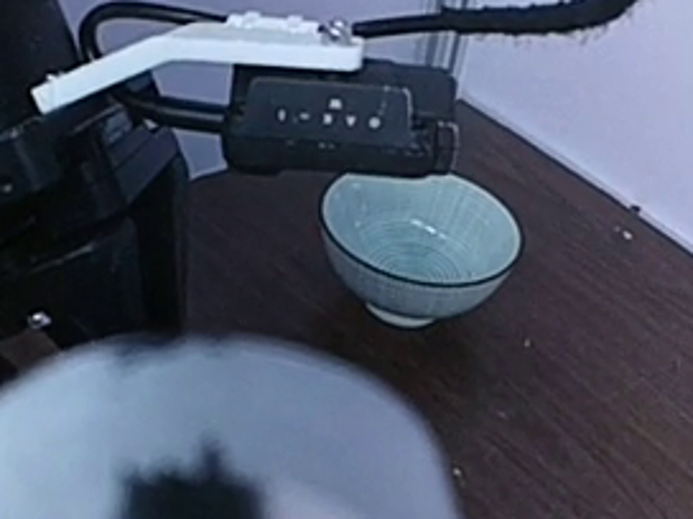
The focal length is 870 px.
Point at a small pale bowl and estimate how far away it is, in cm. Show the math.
Location: (424, 248)
Endpoints: (329, 251), (518, 251)
Size in the image = 518 − 329 = 189 px
Physical size ≈ 10.4 cm
Depth = focal length × physical size ÷ size in the image = 870 × 10.4 ÷ 189 = 47.9 cm
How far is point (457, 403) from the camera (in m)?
0.45
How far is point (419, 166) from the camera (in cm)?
19.1
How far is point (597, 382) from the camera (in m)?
0.47
